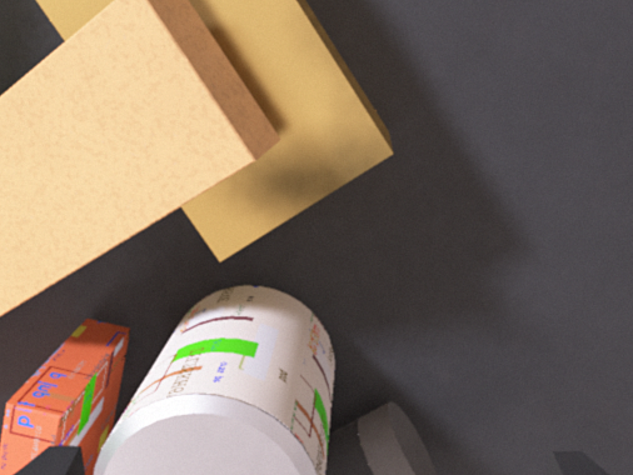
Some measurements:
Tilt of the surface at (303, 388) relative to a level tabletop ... 90 deg
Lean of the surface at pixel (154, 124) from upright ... 71 deg
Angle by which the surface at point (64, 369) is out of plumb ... 0 deg
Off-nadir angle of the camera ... 16 deg
